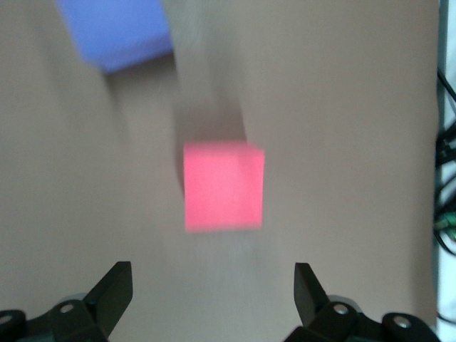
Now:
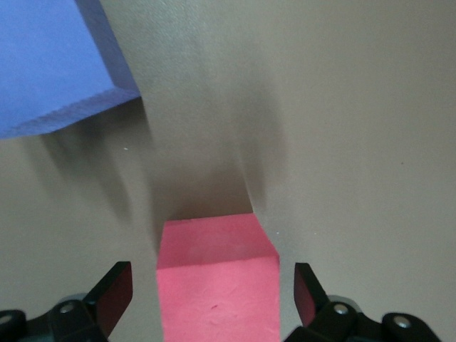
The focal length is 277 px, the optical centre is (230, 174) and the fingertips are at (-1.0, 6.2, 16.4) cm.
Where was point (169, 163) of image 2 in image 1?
[189, 100]
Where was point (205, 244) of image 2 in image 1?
[215, 146]
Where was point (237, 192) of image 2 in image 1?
[236, 125]
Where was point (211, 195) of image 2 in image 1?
[218, 126]
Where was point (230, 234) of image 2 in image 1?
[232, 144]
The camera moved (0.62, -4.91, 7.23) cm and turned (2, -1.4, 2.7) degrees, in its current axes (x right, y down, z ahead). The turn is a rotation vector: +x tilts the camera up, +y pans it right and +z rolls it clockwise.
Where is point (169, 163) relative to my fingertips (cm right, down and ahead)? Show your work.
In image 1: (189, 100)
Lens distortion: small
With the camera's turn undone = (189, 100) rotated by (-2, 1.4, -2.7) degrees = (193, 112)
Disparity in y = 112 - 163 = -51 px
Pixels from centre = 112 - 174 = -62 px
Depth = (focal length * move down - pixels from centre * move ahead) / disparity = (277 * (-4.91) - (-62) * 7.23) / (-51) = (-1360.07 - (-448.26)) / (-51) = -911.81 / (-51) = 17.9 cm
Right of the camera = (x - centre x) * depth / focal length = (169 - 230) * 17.9 / 277 = -3.9 cm
Down from the camera = (y - centre y) * depth / focal length = (163 - 174) * 17.9 / 277 = -0.7 cm
From the fingertips = (right, down, depth) - fingertips = (-3.9, -0.7, 17.9) - (-1.0, 6.2, 16.4) = (-2.9, -6.9, 1.5) cm
Is that point where the fingertips would close? no
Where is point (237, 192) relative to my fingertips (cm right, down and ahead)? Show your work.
In image 1: (236, 125)
Lens distortion: small
With the camera's turn undone = (236, 125) rotated by (-2, 1.4, -2.7) degrees = (241, 134)
Disparity in y = 134 - 192 = -58 px
Pixels from centre = 134 - 174 = -40 px
Depth = (focal length * move down - pixels from centre * move ahead) / disparity = (277 * (-4.91) - (-40) * 7.23) / (-58) = (-1360.07 - (-289.2)) / (-58) = -1070.87 / (-58) = 18.5 cm
Right of the camera = (x - centre x) * depth / focal length = (237 - 230) * 18.5 / 277 = 0.5 cm
Down from the camera = (y - centre y) * depth / focal length = (192 - 174) * 18.5 / 277 = 1.2 cm
From the fingertips = (right, down, depth) - fingertips = (0.5, 1.2, 18.5) - (-1.0, 6.2, 16.4) = (1.5, -5.0, 2.1) cm
Is that point where the fingertips would close? no
